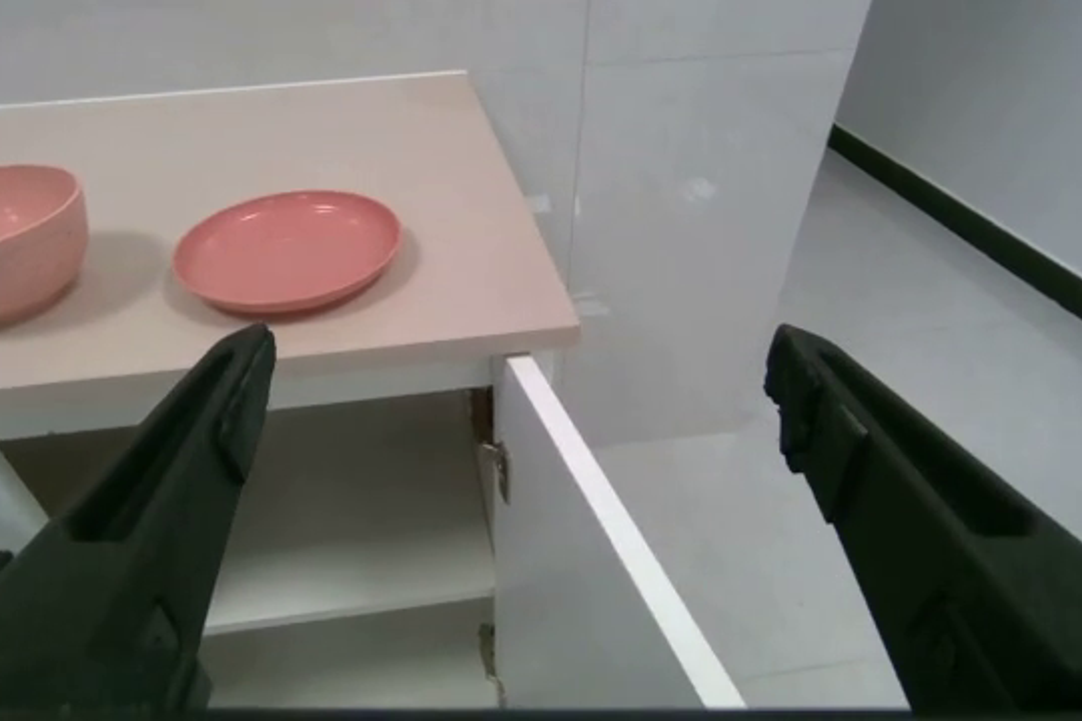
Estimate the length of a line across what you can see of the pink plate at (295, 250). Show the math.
Real size ~ 16.8 cm
Edges: (173, 268), (399, 236)
Apparent size = sqrt((399 - 173)**2 + (268 - 236)**2) = 228 px
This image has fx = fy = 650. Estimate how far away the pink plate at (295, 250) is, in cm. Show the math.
Distance from the camera = focal length * real size / apparent size = 650 * 16.8 / 228 = 47.9 cm
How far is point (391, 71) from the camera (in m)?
0.886
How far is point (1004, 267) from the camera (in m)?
1.652
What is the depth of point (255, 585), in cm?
70.1
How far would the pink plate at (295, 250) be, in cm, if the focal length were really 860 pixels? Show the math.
Distance from the camera = focal length * real size / apparent size = 860 * 16.8 / 228 = 63.4 cm
